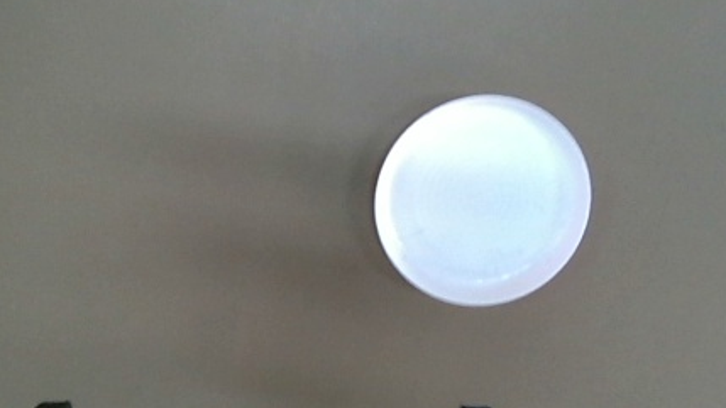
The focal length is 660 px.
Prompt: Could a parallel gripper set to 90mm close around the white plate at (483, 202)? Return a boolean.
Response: False

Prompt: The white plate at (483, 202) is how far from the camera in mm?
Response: Looks like 576mm.

